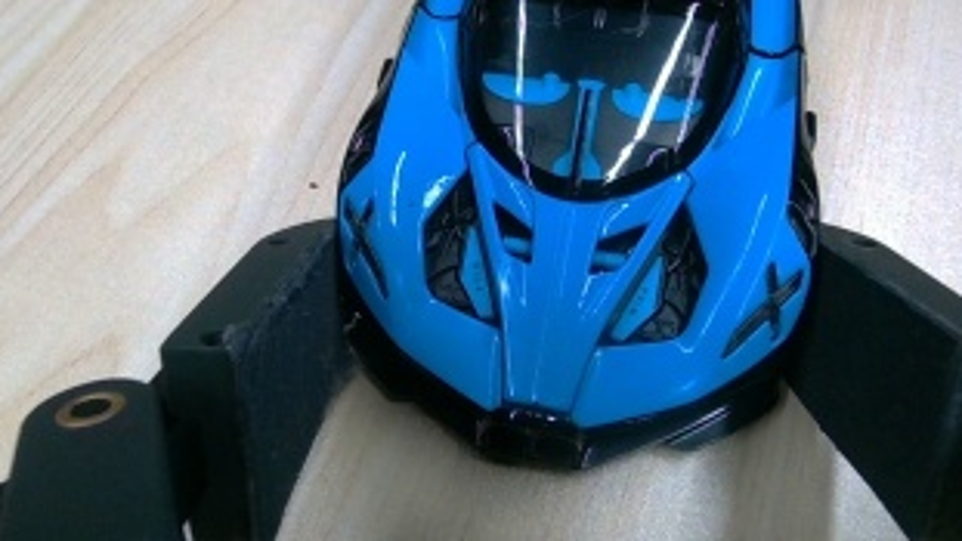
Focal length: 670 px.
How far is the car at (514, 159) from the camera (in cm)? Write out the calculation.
True span: about 6.0 cm
Endpoints: (344, 159), (808, 159)
Apparent span = 808 - 344 = 464 px
Distance = focal length * true span / apparent span = 670 * 6.0 / 464 = 8.7 cm
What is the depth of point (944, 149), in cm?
12.2
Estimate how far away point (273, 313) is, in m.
0.069
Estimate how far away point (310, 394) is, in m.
0.079
